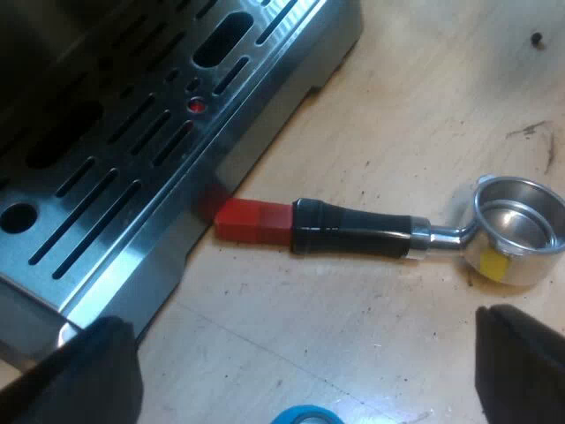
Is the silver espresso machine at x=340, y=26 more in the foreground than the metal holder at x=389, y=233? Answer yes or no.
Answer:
no
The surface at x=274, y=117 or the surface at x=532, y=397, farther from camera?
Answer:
My answer is the surface at x=274, y=117.
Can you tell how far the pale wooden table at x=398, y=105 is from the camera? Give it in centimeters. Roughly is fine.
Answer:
I'd estimate 40cm.
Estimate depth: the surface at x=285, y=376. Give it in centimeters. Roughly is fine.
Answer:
I'd say 30cm.
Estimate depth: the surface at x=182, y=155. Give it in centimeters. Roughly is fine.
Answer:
It's roughly 30cm from the lens.
